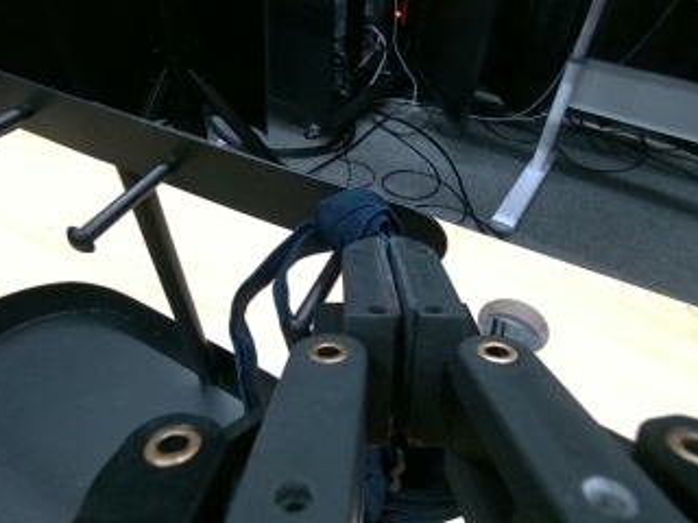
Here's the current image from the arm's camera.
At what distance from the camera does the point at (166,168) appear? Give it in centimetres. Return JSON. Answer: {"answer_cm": 15}
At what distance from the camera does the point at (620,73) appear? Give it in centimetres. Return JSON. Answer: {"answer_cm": 130}
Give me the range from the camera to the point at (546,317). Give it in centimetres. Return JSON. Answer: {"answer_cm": 35}
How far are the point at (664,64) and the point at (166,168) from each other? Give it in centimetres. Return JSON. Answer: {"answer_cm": 182}
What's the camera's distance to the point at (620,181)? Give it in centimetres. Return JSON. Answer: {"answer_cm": 157}
